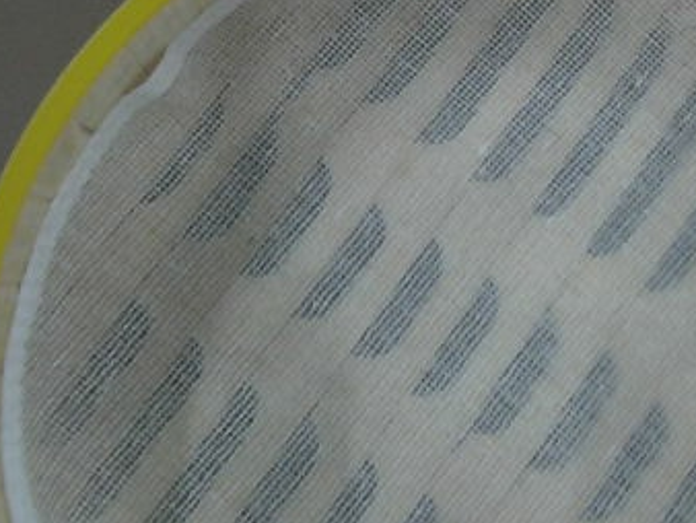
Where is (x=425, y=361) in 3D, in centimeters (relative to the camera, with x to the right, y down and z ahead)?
(1.8, 2.3, 21.9)

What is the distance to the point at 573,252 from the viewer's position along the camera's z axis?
0.724ft

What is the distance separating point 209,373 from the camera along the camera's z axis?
216mm

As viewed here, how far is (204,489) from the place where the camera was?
21.5 centimetres

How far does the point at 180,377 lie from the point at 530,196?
89 mm

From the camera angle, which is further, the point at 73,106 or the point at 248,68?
the point at 248,68

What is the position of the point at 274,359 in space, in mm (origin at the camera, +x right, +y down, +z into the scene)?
(-16, 22, 216)

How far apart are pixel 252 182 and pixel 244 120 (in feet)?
0.05

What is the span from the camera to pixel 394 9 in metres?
0.22

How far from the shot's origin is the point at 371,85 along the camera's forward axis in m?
0.22

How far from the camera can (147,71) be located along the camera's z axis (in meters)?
0.20

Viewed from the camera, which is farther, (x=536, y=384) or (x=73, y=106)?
(x=536, y=384)

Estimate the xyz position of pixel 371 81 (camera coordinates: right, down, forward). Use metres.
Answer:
(0.005, -0.042, 0.219)

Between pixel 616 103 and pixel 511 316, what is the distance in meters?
0.06

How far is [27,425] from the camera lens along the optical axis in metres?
0.20

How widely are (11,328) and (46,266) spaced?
0.01 m

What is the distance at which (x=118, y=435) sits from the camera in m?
0.21

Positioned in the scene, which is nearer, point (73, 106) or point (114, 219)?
point (73, 106)

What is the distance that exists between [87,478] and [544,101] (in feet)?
0.43

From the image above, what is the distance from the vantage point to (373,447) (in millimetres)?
217

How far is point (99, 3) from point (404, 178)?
94 millimetres
